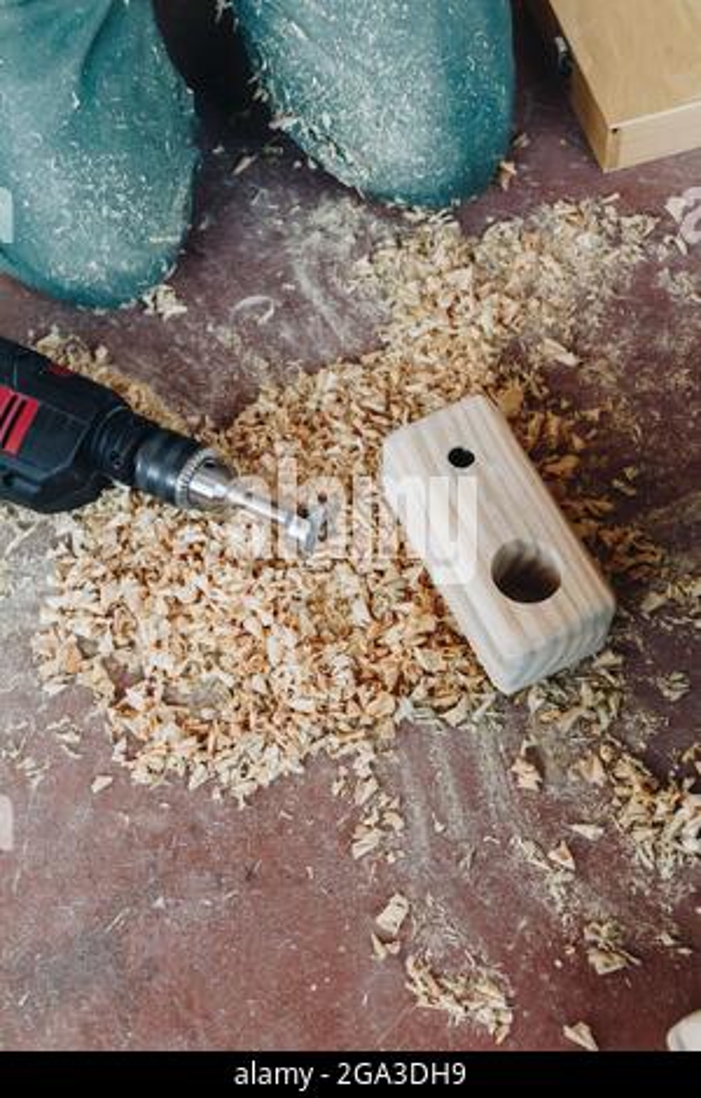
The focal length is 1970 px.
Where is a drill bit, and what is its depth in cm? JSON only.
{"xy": [234, 494], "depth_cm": 118.2}
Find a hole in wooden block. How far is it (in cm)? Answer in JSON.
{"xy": [526, 571], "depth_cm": 115.2}
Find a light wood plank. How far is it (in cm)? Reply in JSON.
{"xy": [496, 545], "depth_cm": 112.1}
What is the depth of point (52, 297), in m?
1.353
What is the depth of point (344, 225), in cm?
136.2
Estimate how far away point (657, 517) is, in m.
1.212
